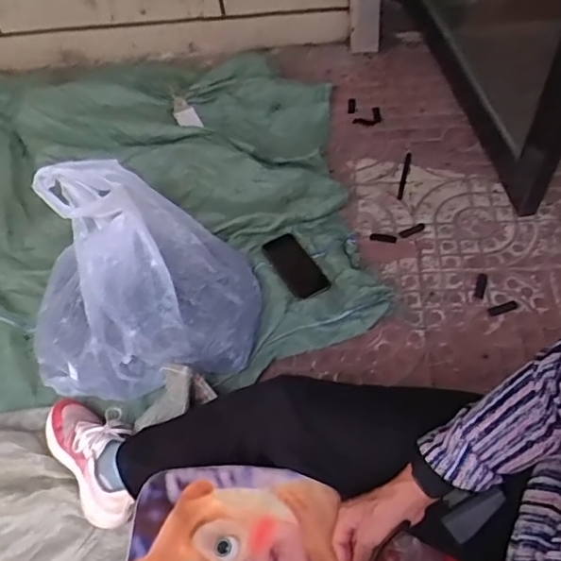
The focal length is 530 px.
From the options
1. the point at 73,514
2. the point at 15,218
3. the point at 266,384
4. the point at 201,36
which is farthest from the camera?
the point at 201,36

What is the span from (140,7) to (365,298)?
1.12 m

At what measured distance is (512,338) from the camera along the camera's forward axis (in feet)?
3.40

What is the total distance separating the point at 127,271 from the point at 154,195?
172mm

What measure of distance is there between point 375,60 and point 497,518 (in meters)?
1.50

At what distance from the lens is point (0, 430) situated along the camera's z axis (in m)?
0.94

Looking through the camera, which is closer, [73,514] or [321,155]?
[73,514]

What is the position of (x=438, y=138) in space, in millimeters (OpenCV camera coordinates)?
(424, -381, 1430)

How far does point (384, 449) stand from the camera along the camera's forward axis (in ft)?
2.09

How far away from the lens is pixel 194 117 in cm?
142.3

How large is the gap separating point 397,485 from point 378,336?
1.678ft

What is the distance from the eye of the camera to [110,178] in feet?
3.37

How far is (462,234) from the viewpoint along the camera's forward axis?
1.21m

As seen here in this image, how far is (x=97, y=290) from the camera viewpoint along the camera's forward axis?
0.98 metres

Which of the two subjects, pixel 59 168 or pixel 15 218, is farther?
pixel 15 218

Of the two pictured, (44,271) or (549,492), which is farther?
(44,271)

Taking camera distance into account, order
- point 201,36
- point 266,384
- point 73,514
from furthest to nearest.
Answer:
point 201,36 > point 73,514 > point 266,384

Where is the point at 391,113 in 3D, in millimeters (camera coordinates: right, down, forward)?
(308, -463, 1482)

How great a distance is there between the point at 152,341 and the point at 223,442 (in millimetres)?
265

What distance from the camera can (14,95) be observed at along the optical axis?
56.47 inches

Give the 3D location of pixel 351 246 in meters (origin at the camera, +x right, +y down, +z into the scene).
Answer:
(0.157, -0.076, 1.172)

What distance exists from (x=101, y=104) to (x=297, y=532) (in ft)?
3.92

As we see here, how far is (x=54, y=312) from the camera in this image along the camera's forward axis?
1.03m
